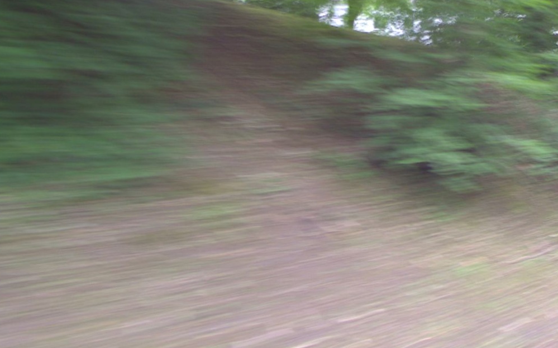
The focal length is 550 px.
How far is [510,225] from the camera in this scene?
21.6ft

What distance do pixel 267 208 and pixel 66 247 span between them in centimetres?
169

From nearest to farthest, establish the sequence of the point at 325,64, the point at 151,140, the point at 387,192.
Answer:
1. the point at 151,140
2. the point at 387,192
3. the point at 325,64

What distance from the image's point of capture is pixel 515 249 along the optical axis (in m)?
6.02

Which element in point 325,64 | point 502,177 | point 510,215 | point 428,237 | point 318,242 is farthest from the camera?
point 325,64

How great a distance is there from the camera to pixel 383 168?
6.39 meters

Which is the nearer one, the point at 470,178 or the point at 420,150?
the point at 420,150

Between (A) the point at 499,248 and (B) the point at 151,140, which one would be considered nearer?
(B) the point at 151,140

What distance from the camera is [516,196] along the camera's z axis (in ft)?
23.9

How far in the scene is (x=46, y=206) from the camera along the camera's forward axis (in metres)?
4.27

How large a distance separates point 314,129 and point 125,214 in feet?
9.68

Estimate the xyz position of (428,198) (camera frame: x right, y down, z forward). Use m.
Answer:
(1.70, 0.27, 6.15)

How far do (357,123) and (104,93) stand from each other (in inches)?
134

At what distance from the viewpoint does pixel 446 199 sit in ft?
20.8

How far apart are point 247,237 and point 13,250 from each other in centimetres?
166

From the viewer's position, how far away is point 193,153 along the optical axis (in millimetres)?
5446

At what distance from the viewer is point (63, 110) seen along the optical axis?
17.5ft

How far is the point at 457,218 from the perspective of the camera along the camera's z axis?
6096 millimetres

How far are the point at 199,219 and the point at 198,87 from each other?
2405 millimetres

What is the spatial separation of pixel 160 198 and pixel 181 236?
433 mm

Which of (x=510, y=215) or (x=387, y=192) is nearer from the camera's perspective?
(x=387, y=192)

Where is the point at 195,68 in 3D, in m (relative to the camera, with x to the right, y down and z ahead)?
(-1.00, -1.26, 7.14)

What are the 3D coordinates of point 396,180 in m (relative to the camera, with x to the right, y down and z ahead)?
(1.37, 0.08, 6.33)
